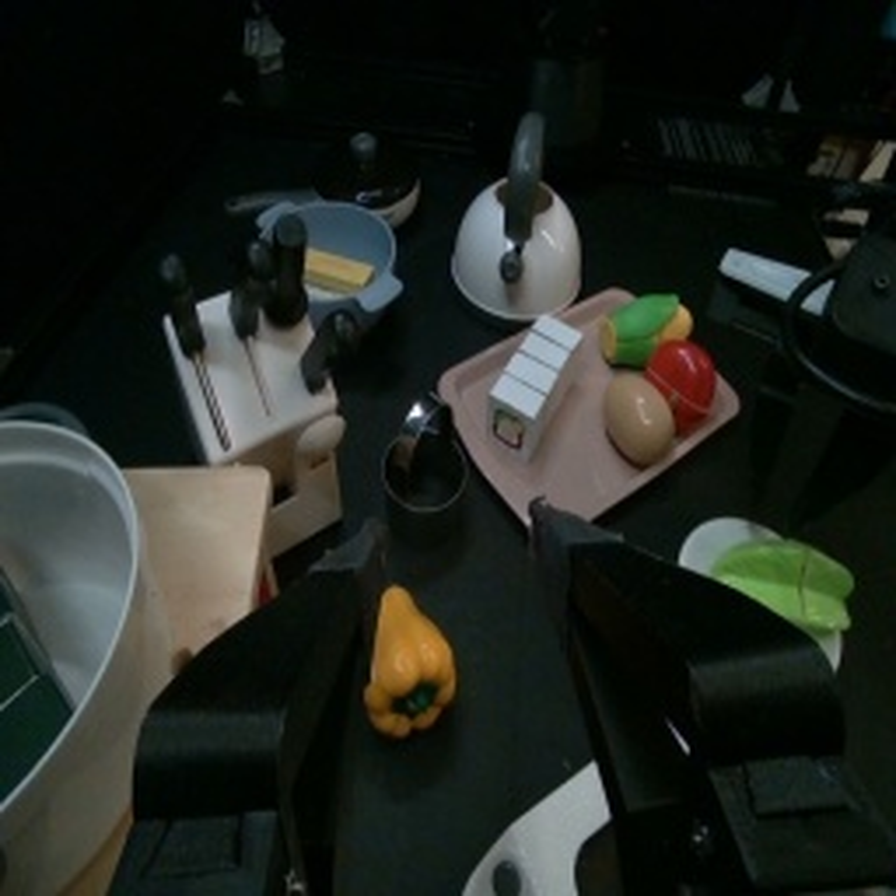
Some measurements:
Input: Now find how far the pink tray seen at (561, 456) is from the white kettle seen at (512, 246). Give it in centimeters.
Output: Best guess: 14.5 centimeters.
Input: Now find how far the red pepper seen at (684, 369) is from the small orange pepper seen at (407, 659). Give it in centimeters.
Output: Best guess: 27.2 centimeters.
Input: Now find how far the pale knife block seen at (239, 365) is from the metal bowl seen at (54, 614). Give it in centimeters.
Output: Best guess: 11.6 centimeters.
Input: How wide does the hand have to open to take the red pepper seen at (684, 369)? Give it in centimeters.
Output: Probably around 3.8 centimeters.
